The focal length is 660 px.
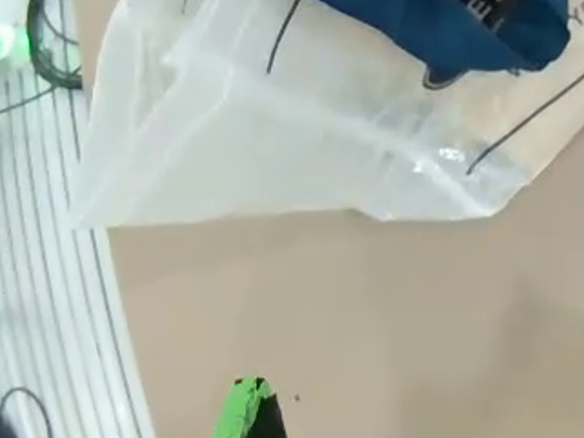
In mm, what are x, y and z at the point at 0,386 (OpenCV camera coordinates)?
(-407, 227, 836)

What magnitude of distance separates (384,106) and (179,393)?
1.013ft

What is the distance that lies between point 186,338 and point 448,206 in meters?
0.240

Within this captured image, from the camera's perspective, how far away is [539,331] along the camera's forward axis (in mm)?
411

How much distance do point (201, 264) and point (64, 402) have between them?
384mm

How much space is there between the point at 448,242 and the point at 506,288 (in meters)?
0.051

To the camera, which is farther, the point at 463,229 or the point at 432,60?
the point at 463,229

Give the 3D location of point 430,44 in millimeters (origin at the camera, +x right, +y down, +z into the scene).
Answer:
(66, -86, 311)

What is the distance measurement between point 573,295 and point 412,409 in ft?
0.452

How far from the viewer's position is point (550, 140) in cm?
41.0

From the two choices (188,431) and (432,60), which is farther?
(188,431)

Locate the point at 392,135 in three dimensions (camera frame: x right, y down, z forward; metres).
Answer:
(0.056, -0.047, 0.369)

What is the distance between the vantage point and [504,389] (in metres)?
0.418

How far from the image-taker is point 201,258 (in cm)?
52.8

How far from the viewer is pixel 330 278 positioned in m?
0.478

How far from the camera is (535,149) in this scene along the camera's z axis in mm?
413

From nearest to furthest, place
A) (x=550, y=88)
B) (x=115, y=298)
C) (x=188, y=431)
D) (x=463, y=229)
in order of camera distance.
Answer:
(x=550, y=88), (x=463, y=229), (x=188, y=431), (x=115, y=298)

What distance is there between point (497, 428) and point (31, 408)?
0.630 m

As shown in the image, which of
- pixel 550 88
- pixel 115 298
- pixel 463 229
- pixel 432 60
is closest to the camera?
pixel 432 60

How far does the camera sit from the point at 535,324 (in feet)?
1.354

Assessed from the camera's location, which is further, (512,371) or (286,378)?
(286,378)

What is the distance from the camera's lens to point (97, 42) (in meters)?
0.598

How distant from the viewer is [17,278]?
82.7 centimetres
